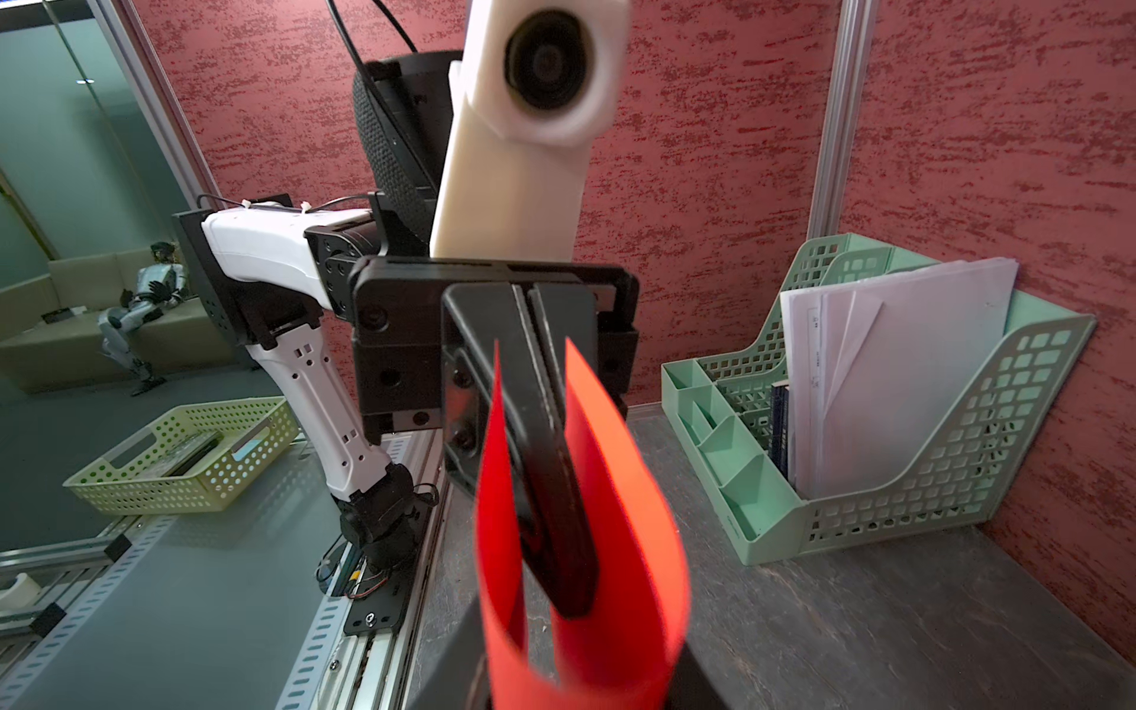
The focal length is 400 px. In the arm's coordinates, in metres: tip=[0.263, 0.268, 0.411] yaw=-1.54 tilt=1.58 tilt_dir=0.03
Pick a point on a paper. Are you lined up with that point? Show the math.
Paper: pixel (617, 649)
Where the gripper would land, going straight down: (563, 575)
Offset right in the image ≈ 0.010 m
Offset up in the image ≈ -0.024 m
Image right, in the arm's axes = (cos(yaw), sin(yaw)) = (cos(-1.54), sin(-1.54)) = (0.031, -1.000)
Image up, in the arm's axes = (-sin(yaw), cos(yaw)) = (1.000, 0.031)
Move = offset right × image right + offset up × image up = 0.010 × (0.031, -1.000) + (-0.024) × (1.000, 0.031) = (-0.024, -0.011) m
Target = tip + move = (0.263, 0.268) + (-0.024, -0.011) = (0.239, 0.257) m
Length of the move = √((-0.024)² + (-0.011)²) = 0.026 m
Lined up (within 0.02 m)? 0.026 ≥ 0.02, so no
